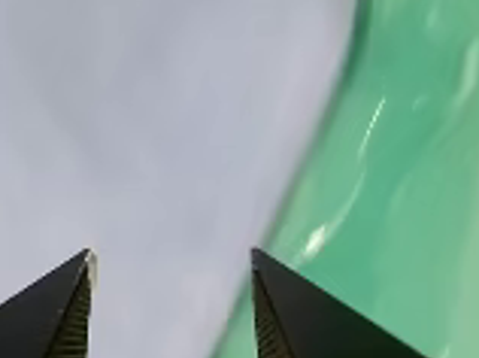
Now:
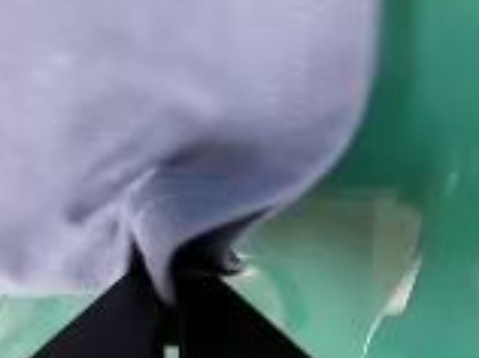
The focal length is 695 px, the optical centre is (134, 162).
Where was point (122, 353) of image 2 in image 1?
on the gripper
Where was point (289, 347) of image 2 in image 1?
on the gripper
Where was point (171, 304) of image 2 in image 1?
on the gripper
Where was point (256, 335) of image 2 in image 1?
on the gripper
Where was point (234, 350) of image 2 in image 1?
on the gripper
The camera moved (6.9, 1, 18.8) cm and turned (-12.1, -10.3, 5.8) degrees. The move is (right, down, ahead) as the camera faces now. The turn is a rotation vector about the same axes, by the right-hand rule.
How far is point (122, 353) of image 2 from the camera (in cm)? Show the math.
In image 1: it moves with the camera, so can't triangulate
Estimated depth ~ 11.2 cm
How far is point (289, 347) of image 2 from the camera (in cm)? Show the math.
In image 1: it moves with the camera, so can't triangulate
Estimated depth ~ 11.5 cm
